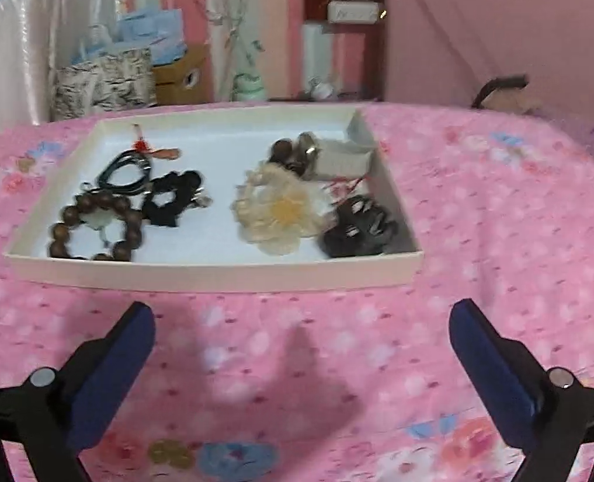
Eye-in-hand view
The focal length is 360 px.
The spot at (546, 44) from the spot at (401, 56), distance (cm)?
around 54.0 cm
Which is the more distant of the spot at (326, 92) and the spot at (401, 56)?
the spot at (326, 92)
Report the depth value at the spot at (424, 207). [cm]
around 31.7 cm
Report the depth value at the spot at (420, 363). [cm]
around 21.2 cm
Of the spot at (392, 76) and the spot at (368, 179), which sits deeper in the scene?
the spot at (392, 76)
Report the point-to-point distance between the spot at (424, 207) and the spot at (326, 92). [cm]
around 81.1 cm
